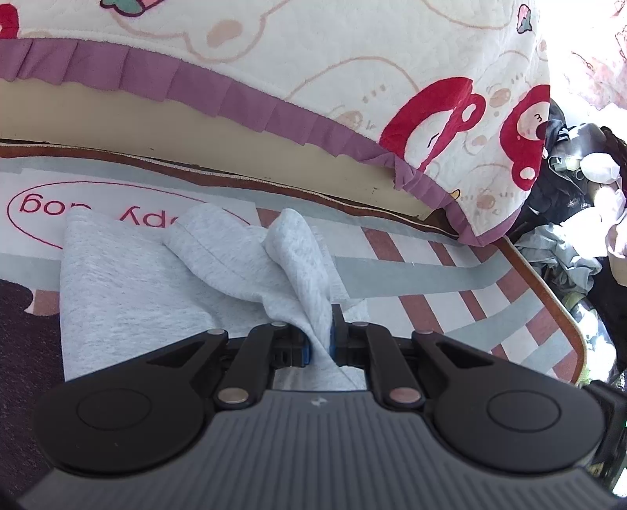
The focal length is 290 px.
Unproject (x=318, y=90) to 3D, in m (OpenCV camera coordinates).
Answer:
(0.002, -0.182, 0.311)

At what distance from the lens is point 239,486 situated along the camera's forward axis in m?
0.035

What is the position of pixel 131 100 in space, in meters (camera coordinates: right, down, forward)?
(-0.197, -0.152, 0.235)

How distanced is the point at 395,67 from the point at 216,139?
0.243 metres

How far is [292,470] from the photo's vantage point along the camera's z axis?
40mm

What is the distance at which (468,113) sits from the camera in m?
0.419

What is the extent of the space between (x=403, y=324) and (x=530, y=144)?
0.473 meters

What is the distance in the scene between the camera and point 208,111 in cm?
28.1

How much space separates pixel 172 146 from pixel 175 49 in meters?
0.120

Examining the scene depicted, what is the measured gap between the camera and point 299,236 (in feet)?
0.511

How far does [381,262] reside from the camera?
1.415 feet

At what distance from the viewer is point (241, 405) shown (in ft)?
0.187

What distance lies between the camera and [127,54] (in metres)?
0.194

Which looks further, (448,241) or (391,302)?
(448,241)

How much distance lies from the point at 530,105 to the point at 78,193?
2.511ft

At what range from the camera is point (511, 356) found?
0.479 metres

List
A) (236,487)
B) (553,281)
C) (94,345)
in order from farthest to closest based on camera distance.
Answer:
(553,281) > (94,345) > (236,487)

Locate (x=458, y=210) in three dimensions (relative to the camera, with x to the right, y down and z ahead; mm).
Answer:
(336, -79, 630)

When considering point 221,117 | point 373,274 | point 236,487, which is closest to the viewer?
point 236,487

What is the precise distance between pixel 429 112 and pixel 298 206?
22.7 cm

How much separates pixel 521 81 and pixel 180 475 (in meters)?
0.640

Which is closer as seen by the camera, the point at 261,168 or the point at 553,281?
the point at 261,168

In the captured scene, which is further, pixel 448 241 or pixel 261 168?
pixel 448 241
